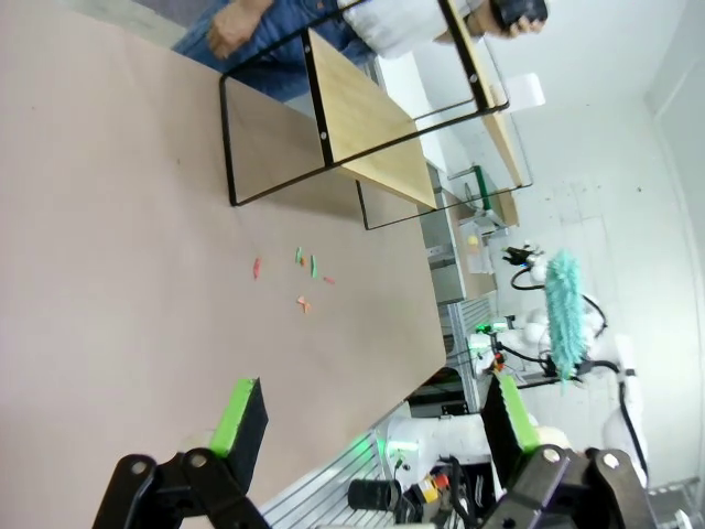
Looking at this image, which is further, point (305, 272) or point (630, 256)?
point (630, 256)

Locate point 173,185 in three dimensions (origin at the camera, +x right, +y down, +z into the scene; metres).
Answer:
(-0.207, -0.098, 0.425)

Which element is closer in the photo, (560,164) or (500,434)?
(500,434)

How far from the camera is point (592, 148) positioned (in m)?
3.24

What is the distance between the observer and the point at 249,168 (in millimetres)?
553

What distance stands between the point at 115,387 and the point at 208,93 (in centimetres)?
40.2

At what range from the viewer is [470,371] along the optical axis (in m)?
1.99

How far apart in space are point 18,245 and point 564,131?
13.555 feet

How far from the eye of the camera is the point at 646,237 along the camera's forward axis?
9.871ft

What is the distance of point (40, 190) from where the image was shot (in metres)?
0.28

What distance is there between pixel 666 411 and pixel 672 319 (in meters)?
0.89

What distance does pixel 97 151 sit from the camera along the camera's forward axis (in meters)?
0.34

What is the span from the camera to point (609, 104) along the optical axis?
3.10 meters

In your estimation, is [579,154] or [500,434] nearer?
[500,434]

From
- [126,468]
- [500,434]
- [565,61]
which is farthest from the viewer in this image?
[565,61]

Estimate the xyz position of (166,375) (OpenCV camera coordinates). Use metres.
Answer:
(-0.189, 0.107, 0.369)

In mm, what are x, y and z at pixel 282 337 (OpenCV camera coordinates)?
(-97, 94, 546)

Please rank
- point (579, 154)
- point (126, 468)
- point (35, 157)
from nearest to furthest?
1. point (126, 468)
2. point (35, 157)
3. point (579, 154)

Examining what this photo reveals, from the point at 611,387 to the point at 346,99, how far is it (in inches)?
158.15

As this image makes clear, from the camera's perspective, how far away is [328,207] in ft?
2.42

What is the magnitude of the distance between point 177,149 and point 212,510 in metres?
0.45

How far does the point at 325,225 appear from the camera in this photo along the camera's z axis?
0.71 meters

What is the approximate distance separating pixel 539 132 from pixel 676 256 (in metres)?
1.81
